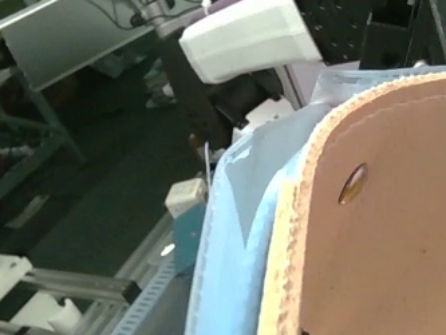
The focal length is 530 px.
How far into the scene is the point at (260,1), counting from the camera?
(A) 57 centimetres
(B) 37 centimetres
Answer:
B
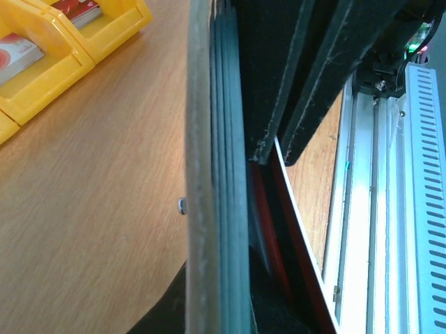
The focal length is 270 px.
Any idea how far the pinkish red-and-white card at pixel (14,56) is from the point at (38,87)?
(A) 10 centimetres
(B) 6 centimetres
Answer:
A
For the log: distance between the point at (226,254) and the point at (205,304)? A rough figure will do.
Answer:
1 centimetre.
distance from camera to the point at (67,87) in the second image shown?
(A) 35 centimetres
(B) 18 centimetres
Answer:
A
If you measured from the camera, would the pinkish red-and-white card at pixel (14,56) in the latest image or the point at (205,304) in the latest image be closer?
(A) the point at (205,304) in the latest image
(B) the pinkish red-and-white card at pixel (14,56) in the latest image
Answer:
A
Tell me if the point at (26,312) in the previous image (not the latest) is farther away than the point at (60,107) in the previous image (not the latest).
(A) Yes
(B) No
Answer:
B
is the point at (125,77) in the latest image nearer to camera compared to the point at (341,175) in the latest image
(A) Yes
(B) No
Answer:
B
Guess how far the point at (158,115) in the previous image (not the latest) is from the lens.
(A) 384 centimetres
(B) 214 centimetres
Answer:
A
